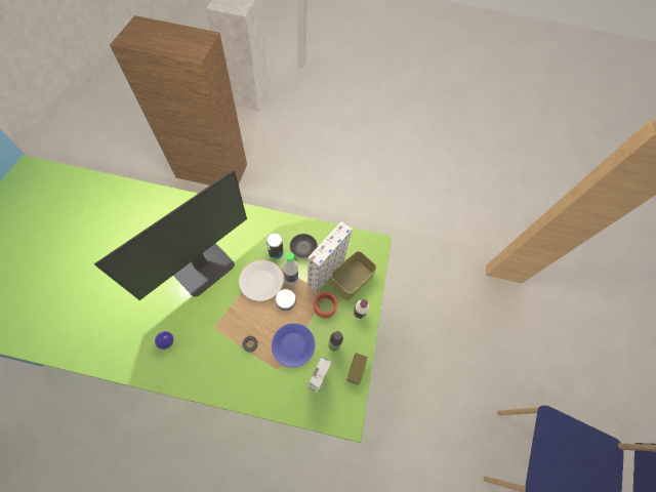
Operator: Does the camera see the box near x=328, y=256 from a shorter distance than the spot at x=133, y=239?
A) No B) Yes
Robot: A
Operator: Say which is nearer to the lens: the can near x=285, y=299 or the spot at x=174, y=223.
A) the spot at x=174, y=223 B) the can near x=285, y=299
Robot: A
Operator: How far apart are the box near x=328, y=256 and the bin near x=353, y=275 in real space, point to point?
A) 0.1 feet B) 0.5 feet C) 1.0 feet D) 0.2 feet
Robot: C
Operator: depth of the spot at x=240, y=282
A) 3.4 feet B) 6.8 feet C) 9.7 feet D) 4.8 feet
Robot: D
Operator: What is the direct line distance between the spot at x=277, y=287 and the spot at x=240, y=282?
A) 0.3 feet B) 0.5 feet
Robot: B
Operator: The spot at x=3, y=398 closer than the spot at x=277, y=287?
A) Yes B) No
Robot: B
